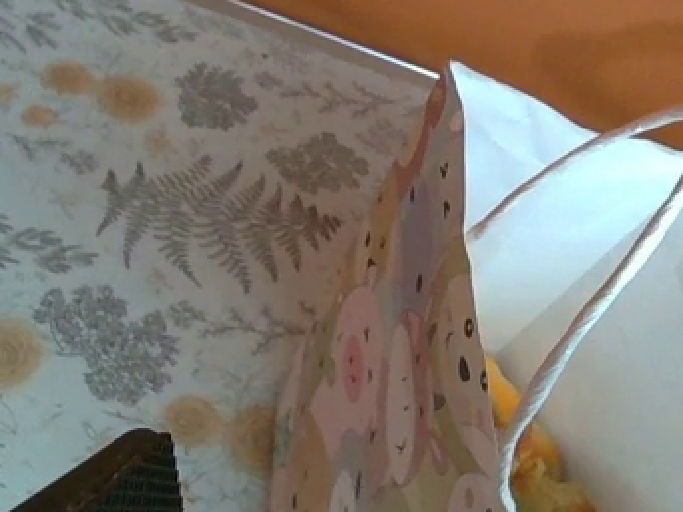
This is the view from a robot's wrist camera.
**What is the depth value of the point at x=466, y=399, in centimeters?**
20 centimeters

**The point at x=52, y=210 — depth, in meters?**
0.49 meters

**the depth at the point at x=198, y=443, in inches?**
17 inches

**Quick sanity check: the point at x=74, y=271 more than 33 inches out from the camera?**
no

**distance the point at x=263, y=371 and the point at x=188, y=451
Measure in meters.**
0.06 meters

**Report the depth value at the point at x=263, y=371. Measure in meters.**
0.47 meters

